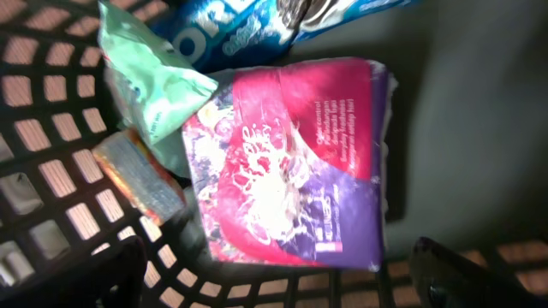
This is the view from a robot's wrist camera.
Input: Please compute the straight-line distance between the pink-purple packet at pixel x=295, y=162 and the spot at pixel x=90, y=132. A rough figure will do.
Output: 0.17 m
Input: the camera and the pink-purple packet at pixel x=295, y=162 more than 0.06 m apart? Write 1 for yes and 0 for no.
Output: 1
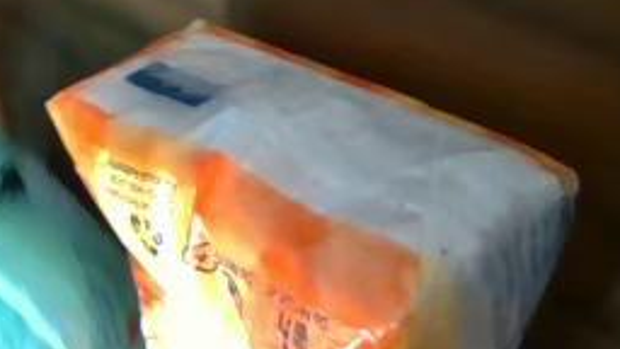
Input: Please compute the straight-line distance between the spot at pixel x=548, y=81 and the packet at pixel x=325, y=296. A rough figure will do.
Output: 0.03 m
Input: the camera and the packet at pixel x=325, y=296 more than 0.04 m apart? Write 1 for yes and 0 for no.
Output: 1
